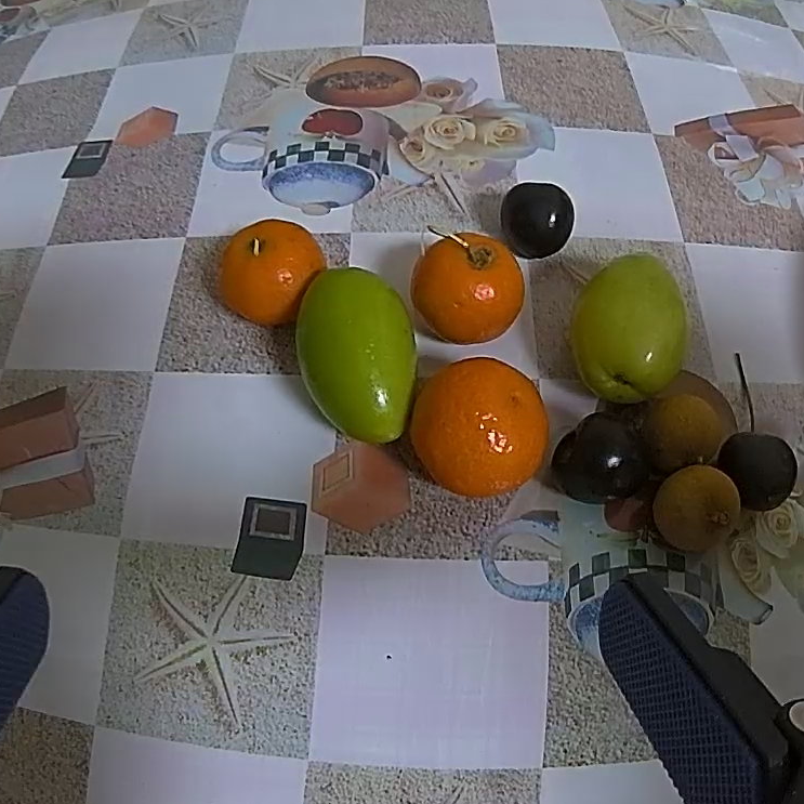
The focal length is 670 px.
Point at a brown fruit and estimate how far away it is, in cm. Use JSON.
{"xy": [694, 502], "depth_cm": 16.3}
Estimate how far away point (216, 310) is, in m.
0.239
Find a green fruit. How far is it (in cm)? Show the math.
Position in the image: (351, 331)
Edges: (355, 267), (355, 438)
Span in pixels = 438 - 267 = 171 px
Physical span ≈ 5.2 cm
Depth = focal length × physical span / span in pixels = 670 × 5.2 / 171 = 20.4 cm
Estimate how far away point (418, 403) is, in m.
0.184
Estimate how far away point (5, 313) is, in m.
0.253
